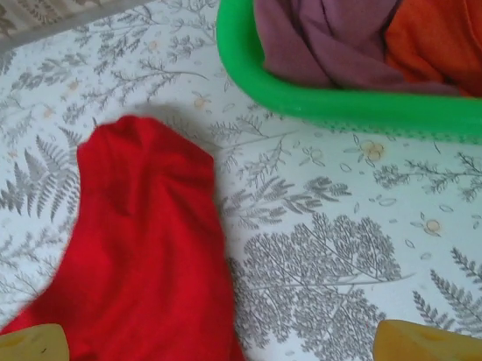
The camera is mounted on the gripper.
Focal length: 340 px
[request] If the basket at (460, 120) stays put, which way does the red cloth at (138, 295) go to reach it, right or left?
[reply] right
[request] As the image shows it, is the purple cloth at (322, 42) left or right of the red cloth at (138, 295)?
[reply] right
[request] Does sliding the basket at (460, 120) across to the red cloth at (138, 295) bring it closer to the camera or take it farther from the camera?
[reply] farther
